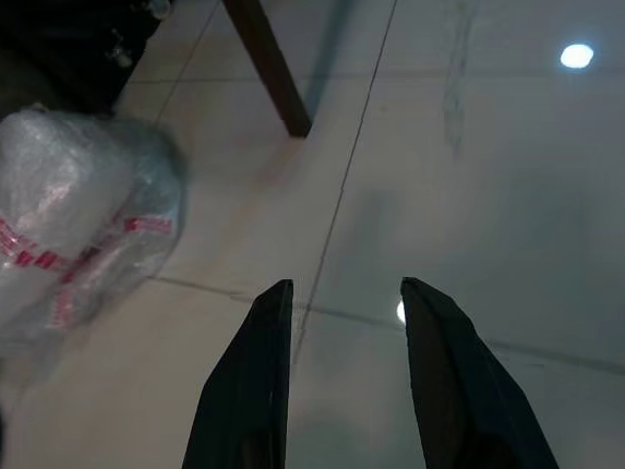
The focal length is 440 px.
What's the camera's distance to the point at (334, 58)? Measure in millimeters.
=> Maybe 1073 millimeters.
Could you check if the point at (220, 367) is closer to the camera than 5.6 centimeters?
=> no
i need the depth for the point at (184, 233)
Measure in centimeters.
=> The point at (184, 233) sits about 95.8 centimeters away.
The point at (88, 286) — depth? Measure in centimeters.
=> That's 86.9 centimeters.
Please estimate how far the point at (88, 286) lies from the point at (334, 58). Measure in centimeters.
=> My estimate is 75.2 centimeters.
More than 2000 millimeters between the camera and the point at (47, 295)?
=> no
